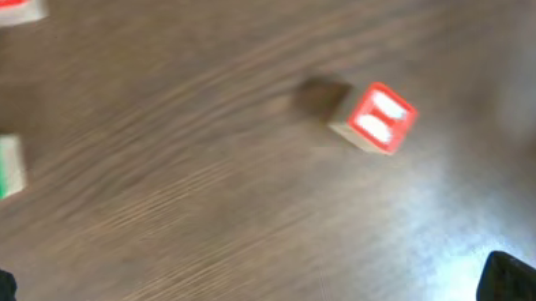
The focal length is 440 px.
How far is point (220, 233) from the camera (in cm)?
26.1
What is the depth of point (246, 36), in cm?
26.4
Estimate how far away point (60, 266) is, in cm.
24.8
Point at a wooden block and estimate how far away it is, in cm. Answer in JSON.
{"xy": [373, 119], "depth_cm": 24.3}
